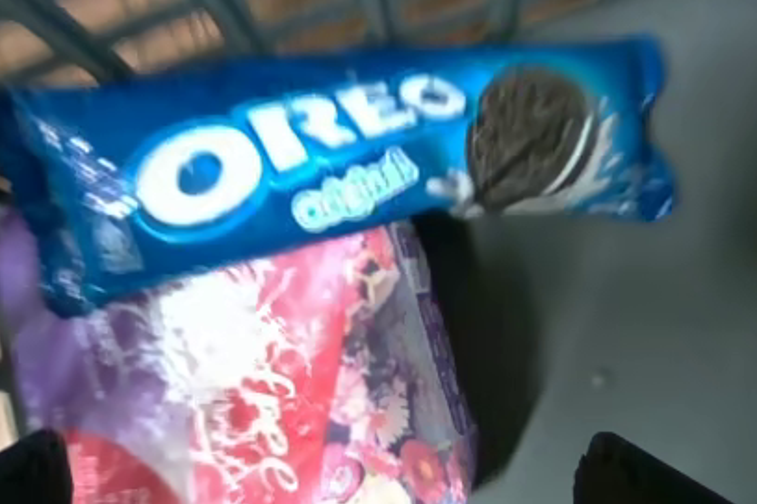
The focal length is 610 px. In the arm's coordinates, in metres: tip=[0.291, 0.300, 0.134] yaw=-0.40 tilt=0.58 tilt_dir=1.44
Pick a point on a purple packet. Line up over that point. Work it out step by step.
Purple packet: pixel (260, 403)
Spot straight below the gripper: (357, 405)
Gap right in the image ≈ -0.025 m
Gap up in the image ≈ 0.000 m
Image right, in the arm's axes = (cos(yaw), sin(yaw)) = (cos(-0.40), sin(-0.40)) = (0.921, -0.389)
Image up, in the arm's axes = (-sin(yaw), cos(yaw)) = (0.389, 0.921)
Move = gap right * image right + gap up * image up = -0.025 * (0.921, -0.389) + 0.000 * (0.389, 0.921) = (-0.023, 0.010) m
New position = tip + move = (0.291, 0.300) + (-0.023, 0.010) = (0.268, 0.310) m
Length of the move = sqrt((-0.023)^2 + 0.010^2) = 0.025 m
Lined up before moving (within 0.02 m)? 0.025 >= 0.02, so no
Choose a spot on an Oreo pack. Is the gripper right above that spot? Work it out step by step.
Oreo pack: pixel (334, 152)
Spot straight below the gripper: (357, 405)
Gap right in the image ≈ -0.004 m
Gap up in the image ≈ 0.063 m
Image right, in the arm's axes = (cos(yaw), sin(yaw)) = (cos(-0.40), sin(-0.40)) = (0.921, -0.389)
Image up, in the arm's axes = (-sin(yaw), cos(yaw)) = (0.389, 0.921)
Move = gap right * image right + gap up * image up = -0.004 * (0.921, -0.389) + 0.063 * (0.389, 0.921) = (0.021, 0.060) m
New position = tip + move = (0.291, 0.300) + (0.021, 0.060) = (0.312, 0.360) m
Length of the move = sqrt(0.021^2 + 0.060^2) = 0.064 m
Lined up (within 0.02 m)? 0.064 >= 0.02, so no
